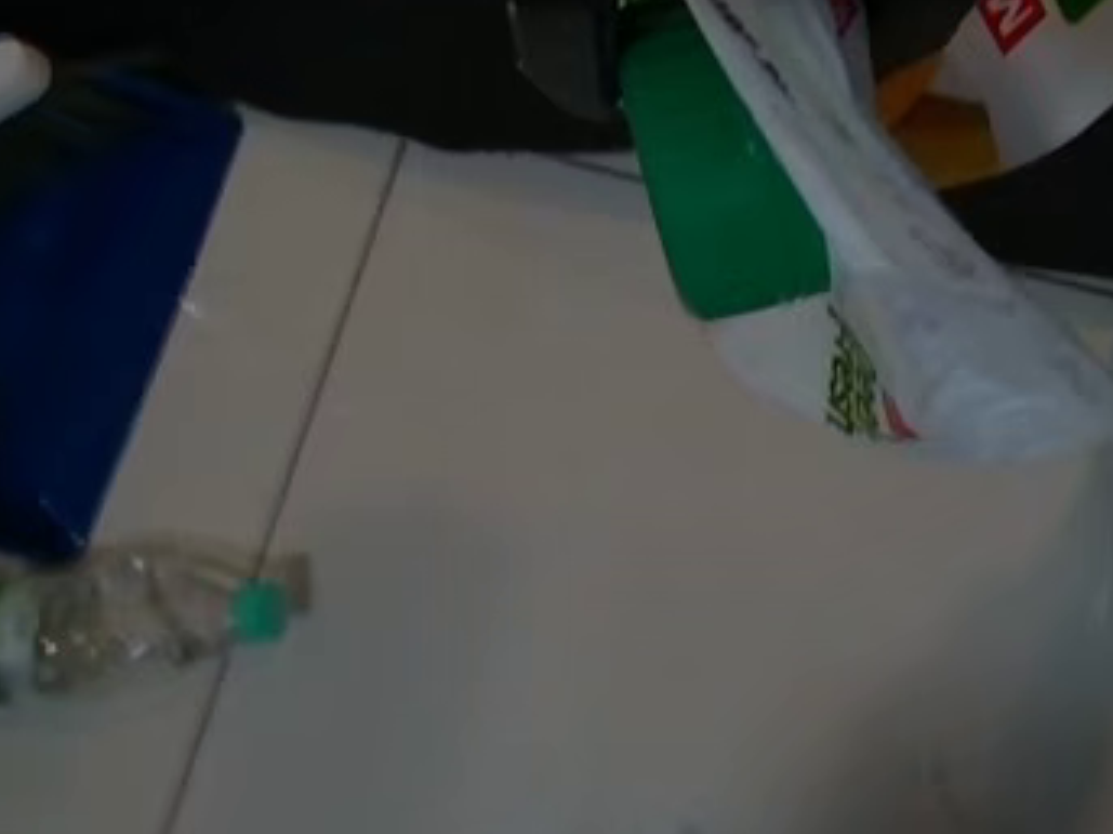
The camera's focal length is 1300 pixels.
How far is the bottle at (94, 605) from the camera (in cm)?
65.5
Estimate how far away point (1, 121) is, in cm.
66.4
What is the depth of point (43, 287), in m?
0.722
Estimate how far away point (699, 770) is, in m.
0.593
